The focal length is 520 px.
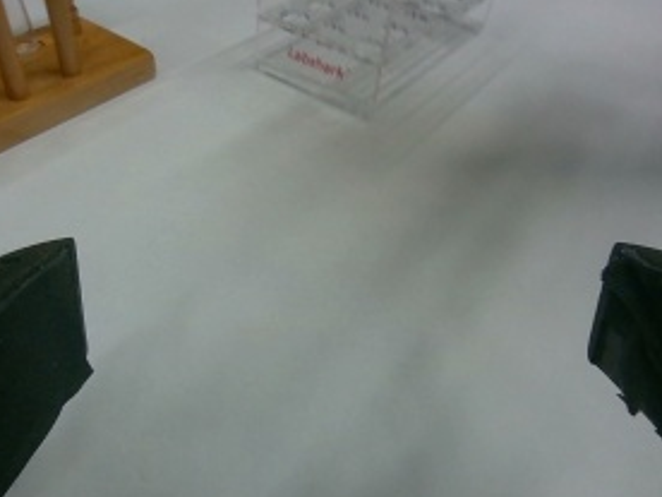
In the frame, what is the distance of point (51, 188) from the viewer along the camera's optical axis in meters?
0.215

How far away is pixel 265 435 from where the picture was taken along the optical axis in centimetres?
15.6

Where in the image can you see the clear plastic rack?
(380, 25)

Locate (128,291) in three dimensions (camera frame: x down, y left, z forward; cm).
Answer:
(1.6, 7.4, 18.5)

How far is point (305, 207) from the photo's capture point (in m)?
0.227

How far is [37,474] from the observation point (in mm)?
139

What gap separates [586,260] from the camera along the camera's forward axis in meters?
0.225

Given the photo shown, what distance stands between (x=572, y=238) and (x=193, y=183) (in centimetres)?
16.7

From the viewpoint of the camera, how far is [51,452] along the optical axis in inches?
5.63

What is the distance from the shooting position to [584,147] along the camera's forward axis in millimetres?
285

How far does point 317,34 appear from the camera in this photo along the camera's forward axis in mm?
271

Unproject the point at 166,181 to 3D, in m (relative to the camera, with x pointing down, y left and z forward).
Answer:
(-0.030, 0.074, 0.228)

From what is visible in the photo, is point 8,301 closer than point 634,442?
Yes

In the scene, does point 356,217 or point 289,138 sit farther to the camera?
point 289,138

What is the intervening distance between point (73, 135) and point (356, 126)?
5.59 inches

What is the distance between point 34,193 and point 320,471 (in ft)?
0.537

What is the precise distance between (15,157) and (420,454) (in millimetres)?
211

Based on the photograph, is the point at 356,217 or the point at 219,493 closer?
the point at 219,493
